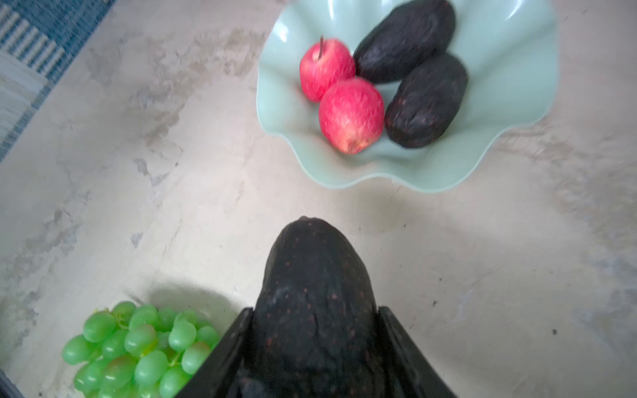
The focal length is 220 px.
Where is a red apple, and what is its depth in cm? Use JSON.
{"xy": [352, 108], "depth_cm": 18.0}
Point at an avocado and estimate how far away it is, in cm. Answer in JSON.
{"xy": [423, 106], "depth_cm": 17.2}
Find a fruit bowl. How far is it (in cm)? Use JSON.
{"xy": [505, 37], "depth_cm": 18.1}
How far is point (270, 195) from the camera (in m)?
0.236
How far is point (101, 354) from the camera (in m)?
0.171
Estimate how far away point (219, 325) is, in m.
0.207
